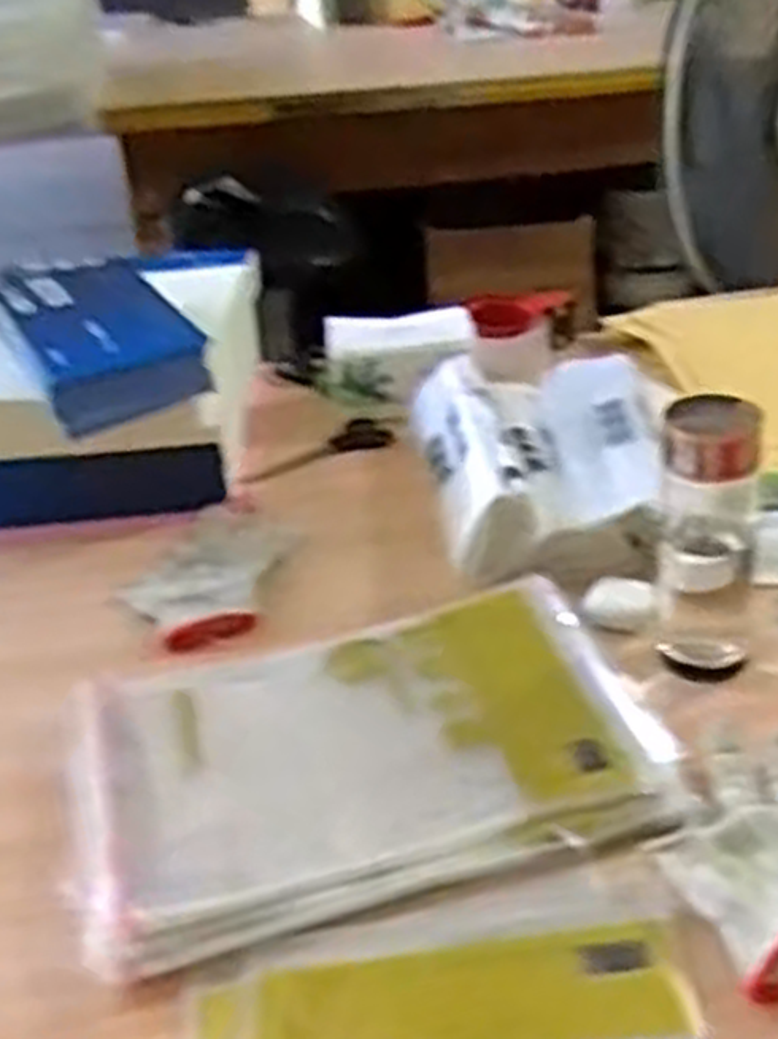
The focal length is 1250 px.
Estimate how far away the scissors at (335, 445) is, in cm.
117.2
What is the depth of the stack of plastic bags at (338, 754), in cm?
77.9
